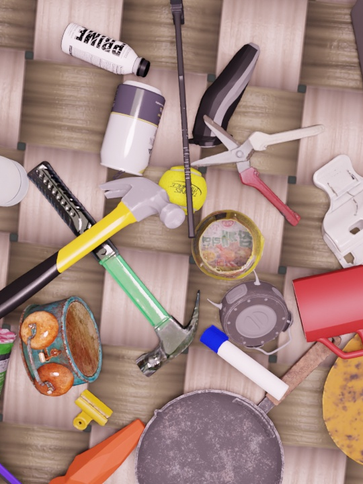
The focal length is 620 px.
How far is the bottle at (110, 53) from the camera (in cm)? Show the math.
Edges: (62, 35), (149, 70)
Real size across the view ≈ 12.4 cm
Apparent size = √((149 - 62)² + (70 - 35)²) = 94 px
Distance from the camera = focal length × real size / apparent size = 620 × 12.4 / 94 = 81.8 cm
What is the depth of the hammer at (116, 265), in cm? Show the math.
Edges: (44, 161), (161, 367)
Real size across the view ≈ 32.3 cm
Apparent size = √((161 - 44)² + (367 - 161)²) = 237 px
Distance from the camera = focal length × real size / apparent size = 620 × 32.3 / 237 = 84.5 cm
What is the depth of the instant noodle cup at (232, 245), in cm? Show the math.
Edges: (191, 245), (263, 245)
Real size across the view ≈ 9.4 cm
Apparent size = 263 - 191 = 72 px
Distance from the camera = focal length × real size / apparent size = 620 × 9.4 / 72 = 80.9 cm
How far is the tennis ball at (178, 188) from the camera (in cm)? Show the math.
Edges: (158, 184), (206, 184)
Real size across the view ≈ 6.4 cm
Apparent size = 206 - 158 = 48 px
Distance from the camera = focal length × real size / apparent size = 620 × 6.4 / 48 = 82.7 cm
